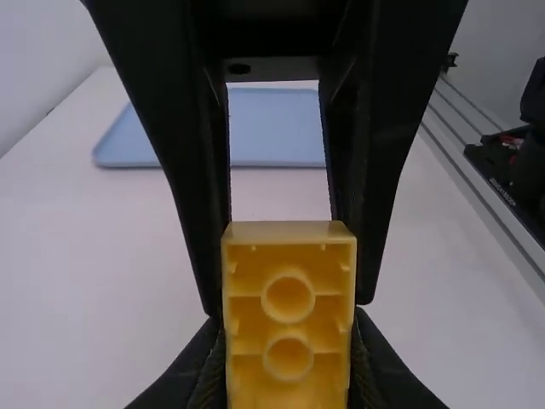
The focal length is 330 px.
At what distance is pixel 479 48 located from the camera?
75.5cm

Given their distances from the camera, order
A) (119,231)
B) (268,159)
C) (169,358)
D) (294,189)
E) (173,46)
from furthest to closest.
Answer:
(268,159)
(294,189)
(119,231)
(169,358)
(173,46)

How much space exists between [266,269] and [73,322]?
298 millimetres

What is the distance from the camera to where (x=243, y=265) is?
8.0 centimetres

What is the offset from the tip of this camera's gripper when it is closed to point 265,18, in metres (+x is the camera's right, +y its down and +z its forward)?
(-0.005, -0.089, 0.001)

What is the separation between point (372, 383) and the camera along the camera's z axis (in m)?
0.062

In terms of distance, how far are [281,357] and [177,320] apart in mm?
247

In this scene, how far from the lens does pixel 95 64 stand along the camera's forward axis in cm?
79.1

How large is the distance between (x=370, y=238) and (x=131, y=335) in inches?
11.06

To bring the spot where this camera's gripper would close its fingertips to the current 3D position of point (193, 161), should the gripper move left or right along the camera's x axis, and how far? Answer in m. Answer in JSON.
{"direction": "left", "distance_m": 0.018}

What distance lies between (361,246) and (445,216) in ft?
1.286

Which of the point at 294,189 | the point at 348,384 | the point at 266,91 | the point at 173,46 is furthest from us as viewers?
the point at 266,91

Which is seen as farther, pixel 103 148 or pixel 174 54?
pixel 103 148

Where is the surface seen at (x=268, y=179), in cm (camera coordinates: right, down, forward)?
(-1.6, -4.0, 47.3)

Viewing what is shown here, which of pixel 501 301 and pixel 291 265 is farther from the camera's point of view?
pixel 501 301

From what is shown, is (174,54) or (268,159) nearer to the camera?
(174,54)

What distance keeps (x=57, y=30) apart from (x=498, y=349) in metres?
0.881

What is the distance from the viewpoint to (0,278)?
1.091 feet

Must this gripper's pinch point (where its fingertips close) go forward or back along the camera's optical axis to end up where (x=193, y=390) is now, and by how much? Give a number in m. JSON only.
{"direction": "back", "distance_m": 0.034}

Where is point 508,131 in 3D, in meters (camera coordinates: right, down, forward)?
(0.336, -0.112, 0.483)

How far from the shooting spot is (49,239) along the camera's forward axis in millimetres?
374

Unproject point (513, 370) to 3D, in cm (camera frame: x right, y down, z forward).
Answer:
(19.6, 13.6, 27.6)

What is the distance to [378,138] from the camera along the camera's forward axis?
70 millimetres

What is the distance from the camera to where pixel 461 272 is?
0.354 metres

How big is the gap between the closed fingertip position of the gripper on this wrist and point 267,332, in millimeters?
13

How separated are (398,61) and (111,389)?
299 millimetres

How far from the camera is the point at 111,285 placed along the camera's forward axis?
12.97 inches
